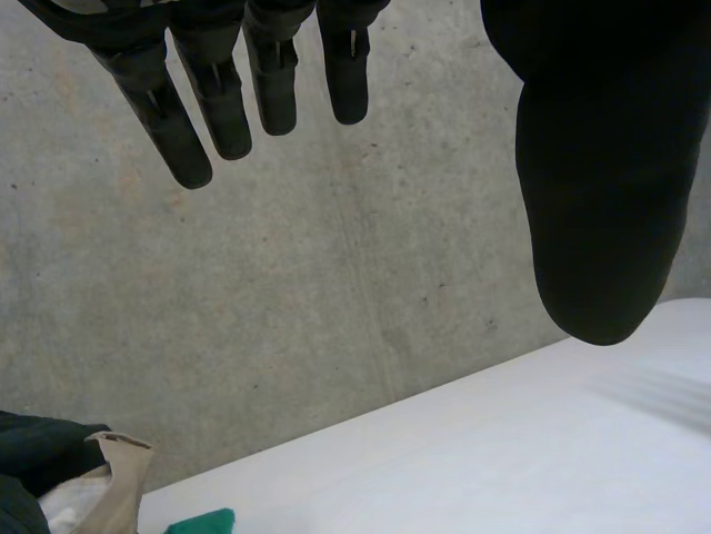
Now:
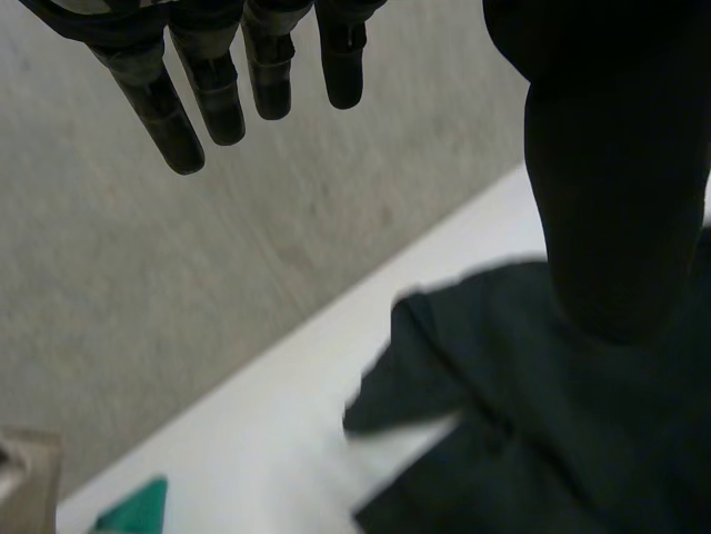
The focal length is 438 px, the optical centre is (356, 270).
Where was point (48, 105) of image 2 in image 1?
[241, 163]
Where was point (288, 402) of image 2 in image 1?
[361, 480]
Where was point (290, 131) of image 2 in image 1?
[425, 227]
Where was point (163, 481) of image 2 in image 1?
[230, 512]
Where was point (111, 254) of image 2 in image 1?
[246, 293]
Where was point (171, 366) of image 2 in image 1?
[260, 406]
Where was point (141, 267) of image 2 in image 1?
[265, 311]
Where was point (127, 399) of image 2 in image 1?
[215, 423]
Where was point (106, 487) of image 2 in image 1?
[174, 499]
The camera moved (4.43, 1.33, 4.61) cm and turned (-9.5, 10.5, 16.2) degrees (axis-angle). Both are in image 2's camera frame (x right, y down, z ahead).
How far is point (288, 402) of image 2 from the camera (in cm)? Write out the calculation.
In image 1: (361, 480)
Lens distortion: small
Without the rotation = (361, 480) rotated by (9.5, -10.5, -16.2) degrees = (329, 400)
Parallax in x = 329 - 288 = 41 px
Pixels from centre = 329 - 356 = -27 px
Depth = (focal length * move right - pixels from centre * move ahead) / parallax = (438 * 4.43 - (-27) * 4.61) / 41 = (1940.34 - (-124.47)) / 41 = 2064.81 / 41 = 50.4 cm
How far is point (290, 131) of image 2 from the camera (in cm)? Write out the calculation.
In image 1: (425, 227)
Lens distortion: small
Without the rotation = (425, 227) rotated by (9.5, -10.5, -16.2) degrees = (321, 147)
Parallax in x = 321 - 290 = 31 px
Pixels from centre = 321 - 356 = -35 px
Depth = (focal length * move right - pixels from centre * move ahead) / parallax = (438 * 4.43 - (-35) * 4.61) / 31 = (1940.34 - (-161.35)) / 31 = 2101.69 / 31 = 67.8 cm
